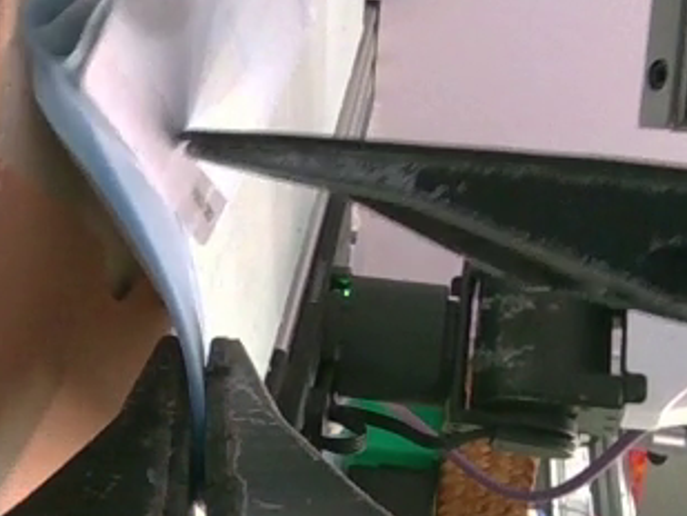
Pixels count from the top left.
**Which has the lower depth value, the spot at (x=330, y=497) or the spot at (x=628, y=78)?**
The spot at (x=330, y=497)

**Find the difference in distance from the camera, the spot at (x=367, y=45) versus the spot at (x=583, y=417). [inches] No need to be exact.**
8 in

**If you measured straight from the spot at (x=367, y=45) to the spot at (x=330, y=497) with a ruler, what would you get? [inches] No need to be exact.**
23 in

